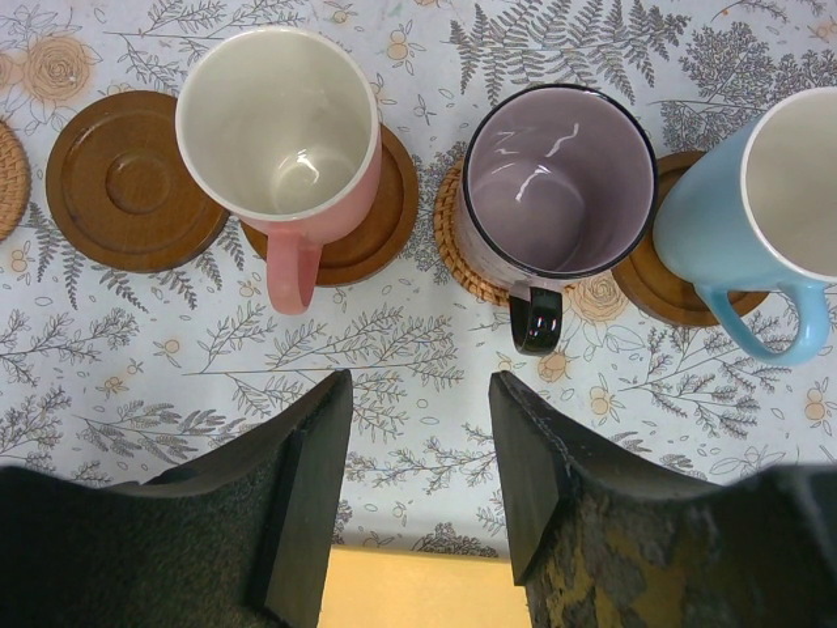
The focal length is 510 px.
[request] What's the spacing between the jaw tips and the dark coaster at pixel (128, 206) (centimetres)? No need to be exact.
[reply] 25 centimetres
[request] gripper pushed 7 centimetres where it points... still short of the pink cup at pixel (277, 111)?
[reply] Yes
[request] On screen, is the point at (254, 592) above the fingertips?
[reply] No
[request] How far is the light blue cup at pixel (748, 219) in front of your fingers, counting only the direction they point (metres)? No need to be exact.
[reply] 0.08 metres
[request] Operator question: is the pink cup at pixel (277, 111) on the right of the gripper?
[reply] No
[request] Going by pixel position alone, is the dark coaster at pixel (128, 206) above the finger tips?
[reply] Yes
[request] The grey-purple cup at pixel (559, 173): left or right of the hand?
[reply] Right
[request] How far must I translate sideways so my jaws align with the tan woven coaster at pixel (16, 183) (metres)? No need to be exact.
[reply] 0.24 metres to the left
